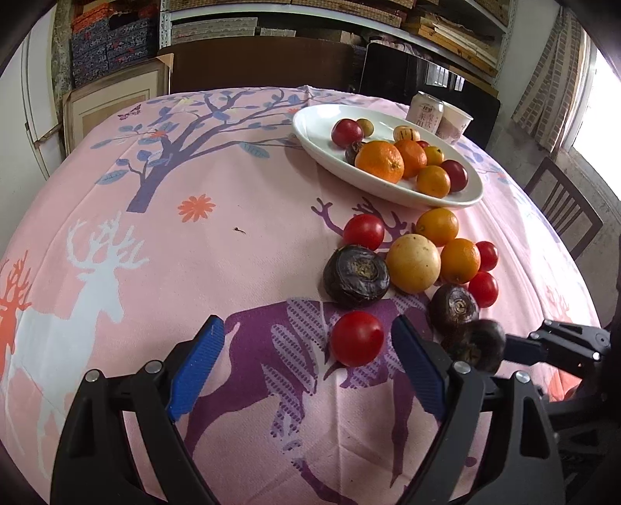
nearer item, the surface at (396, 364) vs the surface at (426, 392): The surface at (426, 392).
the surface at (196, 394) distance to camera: 75 mm.
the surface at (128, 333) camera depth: 111 mm.
